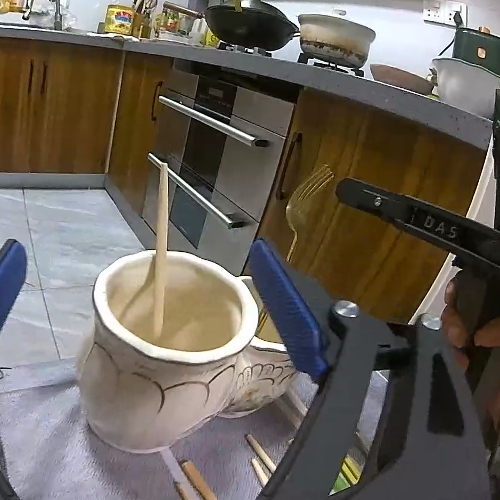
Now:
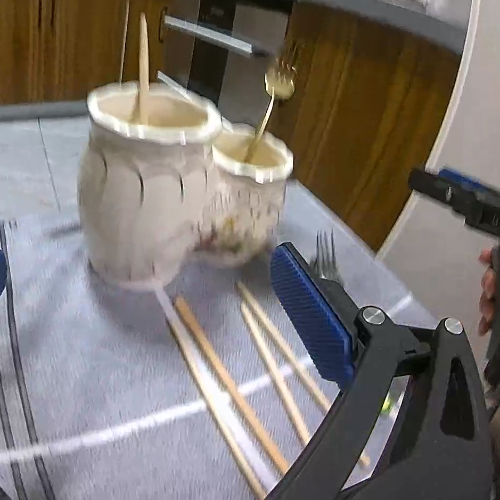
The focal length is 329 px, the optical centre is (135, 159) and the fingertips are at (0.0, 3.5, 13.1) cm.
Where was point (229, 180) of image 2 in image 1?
[253, 356]
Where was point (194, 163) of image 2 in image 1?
[222, 366]
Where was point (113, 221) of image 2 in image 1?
[126, 420]
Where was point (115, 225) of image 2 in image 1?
[128, 423]
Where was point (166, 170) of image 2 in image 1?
[191, 379]
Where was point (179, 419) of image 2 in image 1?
out of view
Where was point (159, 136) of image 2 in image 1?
[188, 357]
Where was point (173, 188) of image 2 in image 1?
[198, 395]
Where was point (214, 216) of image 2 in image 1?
[234, 394]
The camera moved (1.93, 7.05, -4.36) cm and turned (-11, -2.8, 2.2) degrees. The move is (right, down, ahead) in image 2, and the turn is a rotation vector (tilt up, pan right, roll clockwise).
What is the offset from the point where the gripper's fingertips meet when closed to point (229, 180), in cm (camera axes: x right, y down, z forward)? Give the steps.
In image 1: (253, 356)
Lens distortion: too large to triangulate
Depth ≈ 22.7 cm
Right of the camera ≈ 6.7 cm
Down from the camera ≈ 1.5 cm
From the fingertips = (right, down, depth) − fingertips = (6.7, 1.5, 22.7) − (0.0, 3.5, 13.1) = (6.7, -2.0, 9.6) cm
Would closing now pinch that exact spot? no
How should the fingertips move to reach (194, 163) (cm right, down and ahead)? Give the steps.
In image 1: (222, 366)
Lens distortion: too large to triangulate
Depth ≈ 19.1 cm
Right of the camera = (x − centre x) × depth ÷ focal length = (194 − 135) × 19.1 ÷ 329 = 3.4 cm
Down from the camera = (y − centre y) × depth ÷ focal length = (163 − 159) × 19.1 ÷ 329 = 0.2 cm
From the fingertips = (right, down, depth) − fingertips = (3.4, 0.2, 19.1) − (0.0, 3.5, 13.1) = (3.4, -3.3, 6.0) cm
Would closing now pinch that exact spot? no
